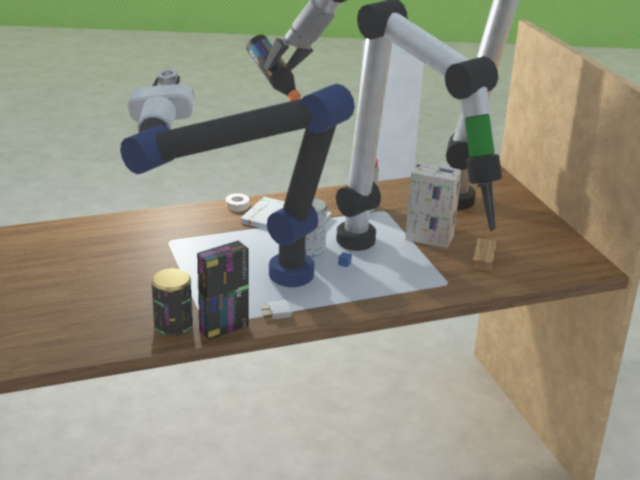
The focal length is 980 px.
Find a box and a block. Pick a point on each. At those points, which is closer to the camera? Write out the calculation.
Box: pixel (223, 289), depth ≈ 181.3 cm
Block: pixel (484, 254), depth ≈ 211.8 cm
Compare the depths: 181.3 < 211.8
Answer: box
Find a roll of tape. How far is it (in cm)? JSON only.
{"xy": [237, 202], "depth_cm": 230.1}
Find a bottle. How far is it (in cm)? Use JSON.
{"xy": [277, 72], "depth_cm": 227.3}
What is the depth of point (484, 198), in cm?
181.8
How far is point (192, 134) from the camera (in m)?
1.818
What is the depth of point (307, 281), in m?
2.024
